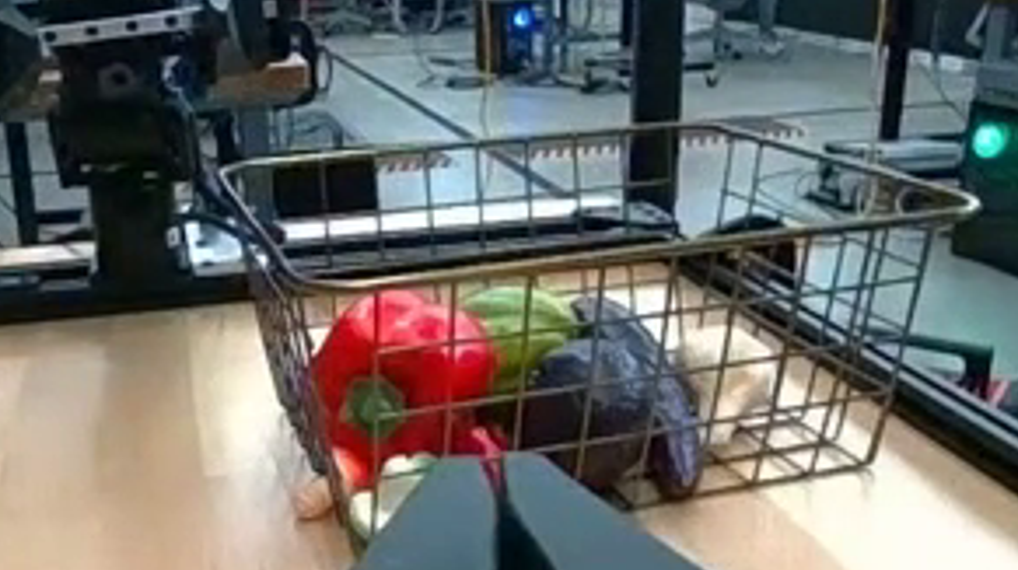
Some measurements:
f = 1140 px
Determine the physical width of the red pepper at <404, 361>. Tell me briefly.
To grasp the red pepper at <404, 361>, the gripper must open about 2.8 inches.
